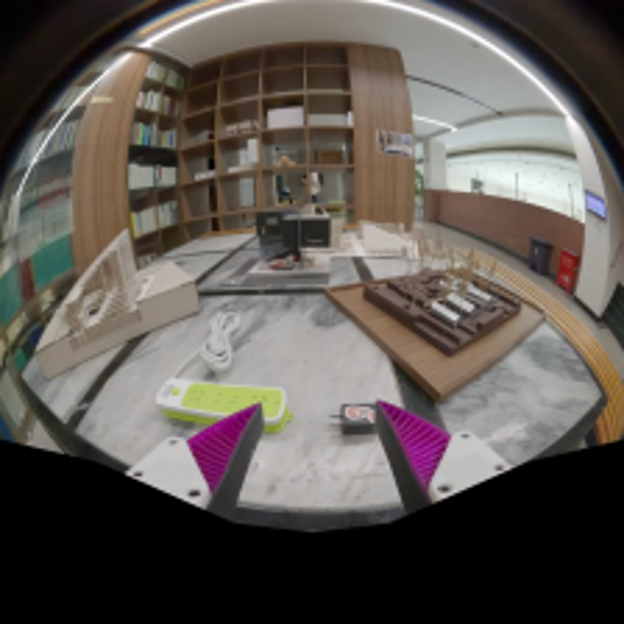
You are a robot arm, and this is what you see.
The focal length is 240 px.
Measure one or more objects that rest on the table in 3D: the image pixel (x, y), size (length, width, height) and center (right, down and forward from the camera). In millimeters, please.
- green power strip: [182, 399], [202, 60, 32], [-127, 133, 304] mm

